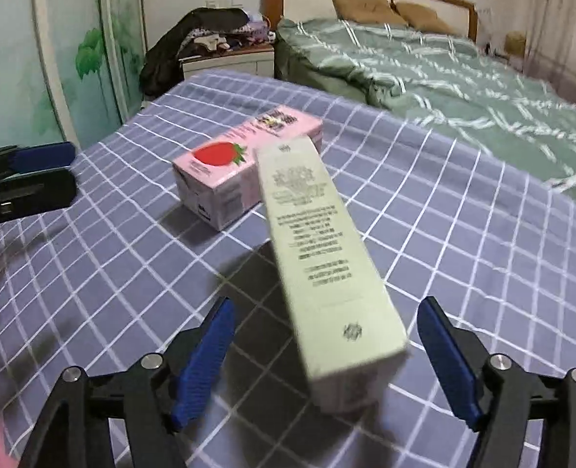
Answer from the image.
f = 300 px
### Estimate how far the pink strawberry milk carton located at x=243, y=165 lies from the blue checked tablecloth located at x=500, y=219 in the physical scene. Report lengths in millimetres.
202

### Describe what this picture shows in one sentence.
A pale green carton and a pink carton rest on a dark blue checked cloth, with green quilted fabric in the background.

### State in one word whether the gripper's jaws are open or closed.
Open

### Range to the pink strawberry milk carton located at x=243, y=165? Report lengths in millimetres.
191

### Give the range difference of the blue checked tablecloth located at x=500, y=219 relative to the pale green carton located at x=324, y=248. Report lengths in millimetres.
98

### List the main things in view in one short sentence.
There is a pale green carton, a pink carton, a blue checked cloth and some green quilted fabric.

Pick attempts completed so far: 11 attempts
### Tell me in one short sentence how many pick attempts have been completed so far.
So far, 11 attempts have been completed.

